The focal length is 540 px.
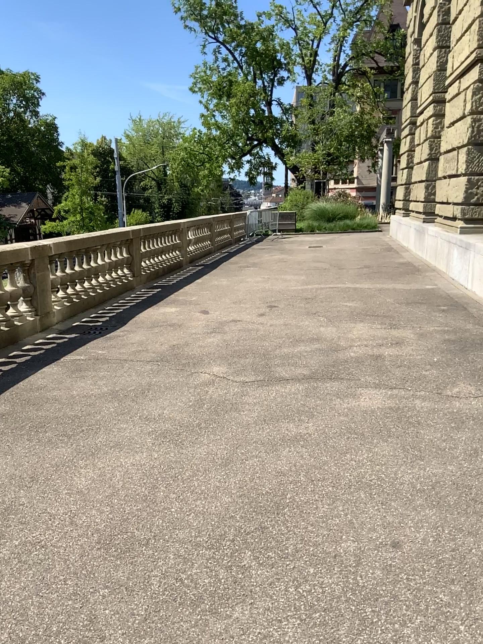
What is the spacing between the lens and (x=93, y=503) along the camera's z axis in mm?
2701

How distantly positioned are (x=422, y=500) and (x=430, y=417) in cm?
108

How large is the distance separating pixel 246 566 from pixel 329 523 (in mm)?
480

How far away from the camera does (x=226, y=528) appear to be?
2.44m

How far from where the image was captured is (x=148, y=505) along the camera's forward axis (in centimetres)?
266

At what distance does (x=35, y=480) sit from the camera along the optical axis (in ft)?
9.73

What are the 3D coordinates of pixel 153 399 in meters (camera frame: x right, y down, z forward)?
(-0.66, 0.65, 4.07)

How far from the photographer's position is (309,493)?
107 inches

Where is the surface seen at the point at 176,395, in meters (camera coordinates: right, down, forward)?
(-0.50, 0.62, 4.15)

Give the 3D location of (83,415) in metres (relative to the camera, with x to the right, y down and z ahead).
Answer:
(-1.14, 0.72, 3.86)

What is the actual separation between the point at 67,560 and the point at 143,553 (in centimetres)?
31

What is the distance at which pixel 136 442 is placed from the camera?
3.35m

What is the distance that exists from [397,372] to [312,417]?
1224mm

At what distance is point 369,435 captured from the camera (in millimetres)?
3367

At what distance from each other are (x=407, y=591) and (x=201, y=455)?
1.42m

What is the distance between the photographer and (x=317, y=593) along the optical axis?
79.8 inches

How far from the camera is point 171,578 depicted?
2.14 m
